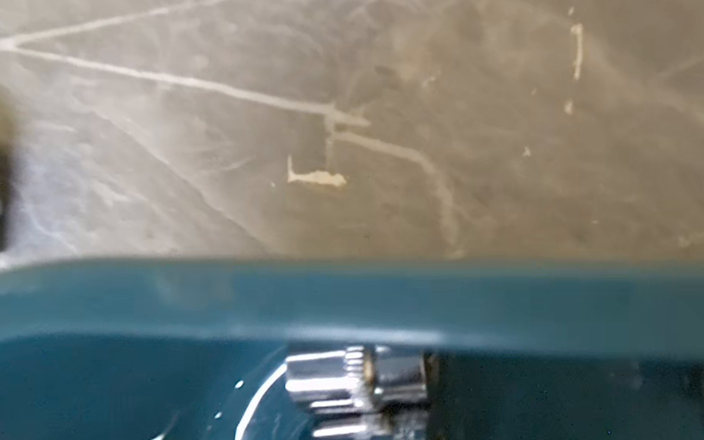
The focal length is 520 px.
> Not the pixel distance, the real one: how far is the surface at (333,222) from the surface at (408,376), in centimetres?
3.6
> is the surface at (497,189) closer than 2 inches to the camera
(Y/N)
N
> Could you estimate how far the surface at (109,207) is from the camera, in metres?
0.131
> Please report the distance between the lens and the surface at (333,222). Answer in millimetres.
112
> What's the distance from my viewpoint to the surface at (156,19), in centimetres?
12.5
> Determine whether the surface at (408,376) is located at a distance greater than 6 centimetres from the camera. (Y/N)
Y
